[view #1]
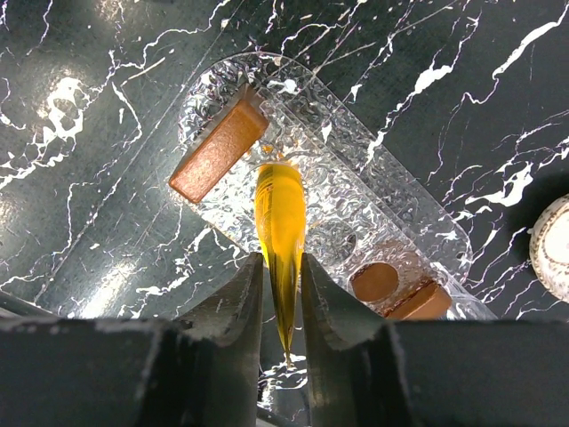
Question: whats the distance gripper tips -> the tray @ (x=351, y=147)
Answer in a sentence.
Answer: The fingertips are 14.2 cm from the tray @ (x=351, y=147).

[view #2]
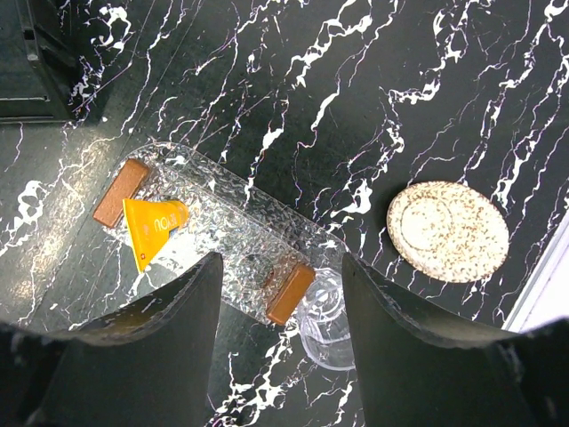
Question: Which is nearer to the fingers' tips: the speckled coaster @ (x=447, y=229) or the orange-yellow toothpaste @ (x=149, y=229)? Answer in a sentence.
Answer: Closest is the orange-yellow toothpaste.

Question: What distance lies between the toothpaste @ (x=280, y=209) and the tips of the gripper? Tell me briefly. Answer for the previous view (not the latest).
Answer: Roughly 2.4 cm.

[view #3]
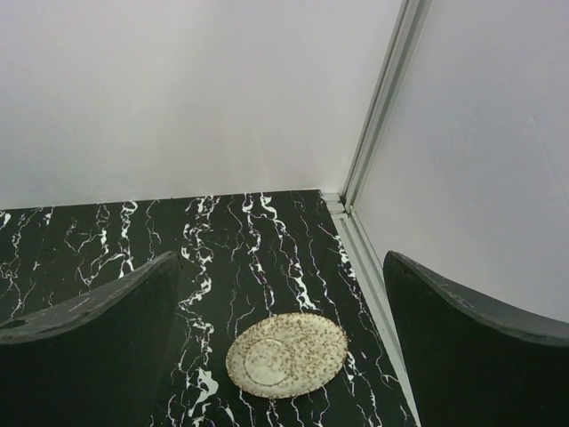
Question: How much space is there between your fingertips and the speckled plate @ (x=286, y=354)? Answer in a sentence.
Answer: I'd put it at 37.6 cm.

